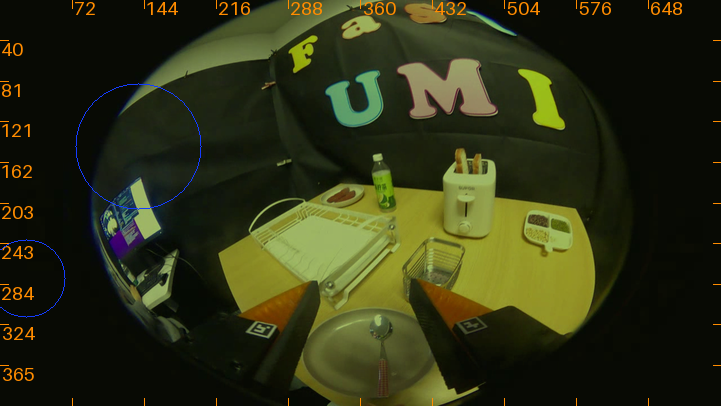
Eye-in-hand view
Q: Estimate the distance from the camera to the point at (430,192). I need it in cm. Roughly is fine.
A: 70 cm
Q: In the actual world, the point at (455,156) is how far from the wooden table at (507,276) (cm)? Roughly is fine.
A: 33 cm
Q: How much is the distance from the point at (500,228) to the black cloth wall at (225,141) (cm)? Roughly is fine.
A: 128 cm
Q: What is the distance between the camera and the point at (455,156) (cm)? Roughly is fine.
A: 39 cm
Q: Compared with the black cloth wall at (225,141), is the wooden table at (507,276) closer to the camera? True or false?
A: true
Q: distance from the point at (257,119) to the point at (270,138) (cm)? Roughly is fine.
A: 18 cm
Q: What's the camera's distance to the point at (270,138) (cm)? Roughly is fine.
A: 94 cm
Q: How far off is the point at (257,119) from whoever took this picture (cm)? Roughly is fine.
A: 85 cm
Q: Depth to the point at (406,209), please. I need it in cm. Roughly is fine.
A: 60 cm
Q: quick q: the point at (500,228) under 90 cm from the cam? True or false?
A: true
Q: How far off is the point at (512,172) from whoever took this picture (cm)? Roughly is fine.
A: 52 cm
